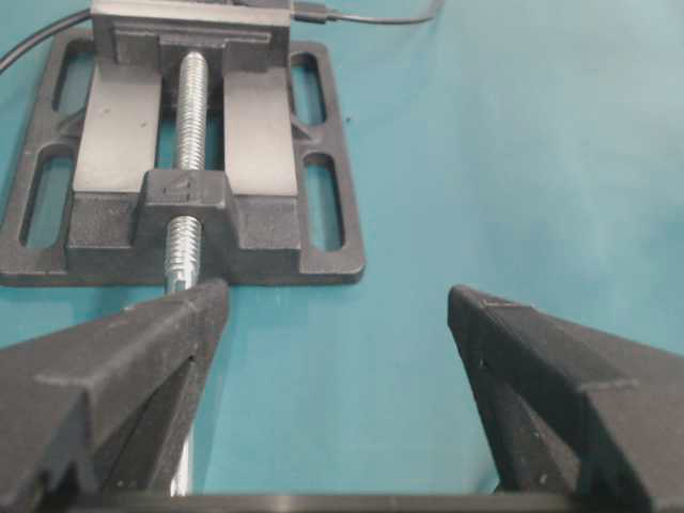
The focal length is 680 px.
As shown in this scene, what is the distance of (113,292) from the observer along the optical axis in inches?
11.72

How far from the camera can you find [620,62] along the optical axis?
0.487 m

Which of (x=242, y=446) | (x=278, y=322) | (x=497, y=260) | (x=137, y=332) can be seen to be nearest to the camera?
(x=137, y=332)

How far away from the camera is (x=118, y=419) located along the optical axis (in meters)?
0.099

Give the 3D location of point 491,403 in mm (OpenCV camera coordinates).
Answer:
(33, 31, 138)

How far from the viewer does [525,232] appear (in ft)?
1.183

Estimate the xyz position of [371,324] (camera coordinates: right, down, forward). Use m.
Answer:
(0.019, 0.033, 0.308)

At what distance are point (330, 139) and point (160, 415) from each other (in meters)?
0.260

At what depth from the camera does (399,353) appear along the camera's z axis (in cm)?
30.0

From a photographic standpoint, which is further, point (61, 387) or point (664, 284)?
point (664, 284)

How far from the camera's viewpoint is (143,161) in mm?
314

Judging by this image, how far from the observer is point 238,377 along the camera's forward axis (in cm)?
28.1

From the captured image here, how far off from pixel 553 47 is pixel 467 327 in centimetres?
39.4

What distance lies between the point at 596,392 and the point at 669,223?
0.330m

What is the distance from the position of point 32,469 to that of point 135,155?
0.247 m

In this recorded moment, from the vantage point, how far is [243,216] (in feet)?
0.988

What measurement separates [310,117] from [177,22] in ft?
0.301

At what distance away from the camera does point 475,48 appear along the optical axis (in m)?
0.469

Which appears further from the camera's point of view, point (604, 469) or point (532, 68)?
point (532, 68)

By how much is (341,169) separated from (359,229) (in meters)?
0.043

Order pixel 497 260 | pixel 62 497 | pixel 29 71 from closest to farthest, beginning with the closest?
pixel 62 497 < pixel 497 260 < pixel 29 71

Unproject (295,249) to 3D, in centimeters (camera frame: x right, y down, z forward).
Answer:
(-1.5, -0.1, 29.7)

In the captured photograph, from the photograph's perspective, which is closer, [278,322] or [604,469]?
[604,469]
